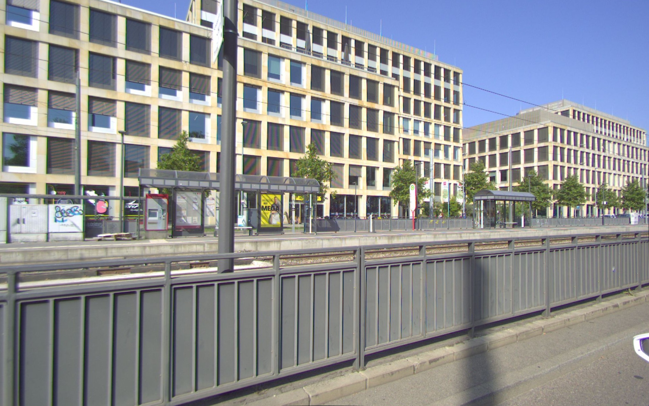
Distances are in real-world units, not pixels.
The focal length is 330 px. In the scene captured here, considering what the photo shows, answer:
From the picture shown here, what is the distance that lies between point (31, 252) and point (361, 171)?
36.6 m

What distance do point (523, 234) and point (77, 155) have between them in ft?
103

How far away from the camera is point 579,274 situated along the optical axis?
4641 mm

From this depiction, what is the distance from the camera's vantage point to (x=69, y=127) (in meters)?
28.2

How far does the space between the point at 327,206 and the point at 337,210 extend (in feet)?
5.64

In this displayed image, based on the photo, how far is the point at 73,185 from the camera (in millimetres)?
24192

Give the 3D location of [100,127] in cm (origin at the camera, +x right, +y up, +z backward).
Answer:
(-2000, 665, -2945)

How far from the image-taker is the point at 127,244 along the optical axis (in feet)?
36.2

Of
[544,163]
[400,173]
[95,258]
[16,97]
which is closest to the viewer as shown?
[95,258]

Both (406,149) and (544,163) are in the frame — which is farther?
(544,163)

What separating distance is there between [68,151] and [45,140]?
1.74 meters

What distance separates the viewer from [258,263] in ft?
32.9

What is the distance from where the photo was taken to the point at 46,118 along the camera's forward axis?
90.6ft

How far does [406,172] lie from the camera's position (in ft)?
123

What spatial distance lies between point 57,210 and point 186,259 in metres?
7.82

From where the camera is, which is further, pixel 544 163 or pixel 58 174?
pixel 544 163

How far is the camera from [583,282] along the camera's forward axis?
4.59m

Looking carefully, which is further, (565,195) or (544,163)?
(544,163)

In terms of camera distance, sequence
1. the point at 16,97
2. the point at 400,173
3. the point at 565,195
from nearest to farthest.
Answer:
1. the point at 16,97
2. the point at 400,173
3. the point at 565,195

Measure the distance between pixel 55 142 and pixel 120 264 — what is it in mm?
25131

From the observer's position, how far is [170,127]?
106 feet

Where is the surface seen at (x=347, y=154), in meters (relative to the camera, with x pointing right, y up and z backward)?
(2.66, 6.24, -42.56)

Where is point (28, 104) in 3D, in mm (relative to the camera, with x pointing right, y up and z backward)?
(-24182, 7856, -26930)
